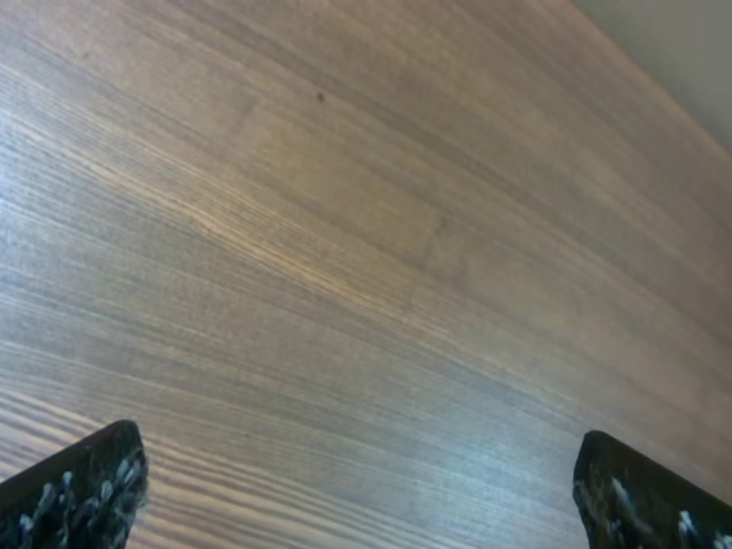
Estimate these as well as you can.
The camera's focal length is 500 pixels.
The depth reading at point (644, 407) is 47.8 cm.
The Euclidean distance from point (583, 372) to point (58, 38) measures 46.5 cm.
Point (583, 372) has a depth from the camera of 44.4 cm.
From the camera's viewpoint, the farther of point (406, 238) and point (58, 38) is point (406, 238).
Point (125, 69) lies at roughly 30.0 cm from the camera.
